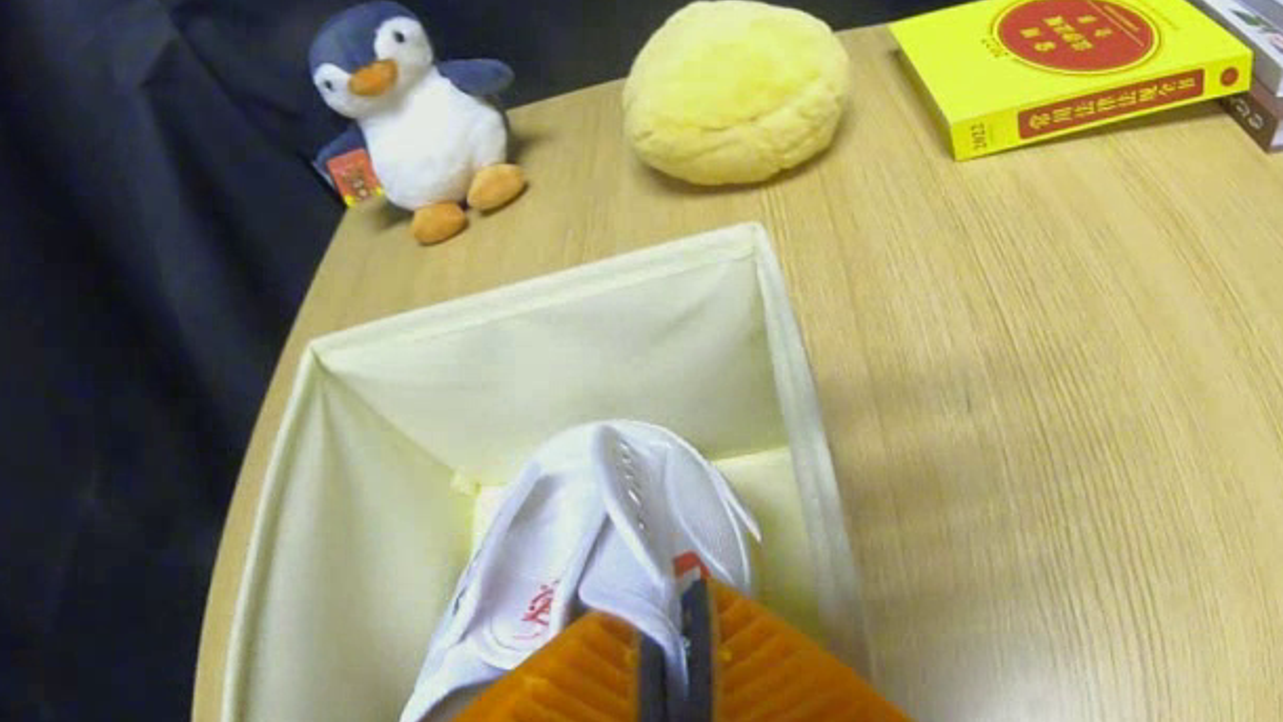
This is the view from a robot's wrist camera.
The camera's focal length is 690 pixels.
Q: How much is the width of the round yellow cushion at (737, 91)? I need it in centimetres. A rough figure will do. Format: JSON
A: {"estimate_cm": 15}
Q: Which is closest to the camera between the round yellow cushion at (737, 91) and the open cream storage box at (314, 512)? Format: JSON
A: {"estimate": "open cream storage box"}
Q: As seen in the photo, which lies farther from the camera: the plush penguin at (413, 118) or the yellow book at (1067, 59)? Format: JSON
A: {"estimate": "plush penguin"}
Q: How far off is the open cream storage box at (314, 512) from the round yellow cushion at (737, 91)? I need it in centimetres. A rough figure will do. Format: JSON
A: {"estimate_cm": 36}
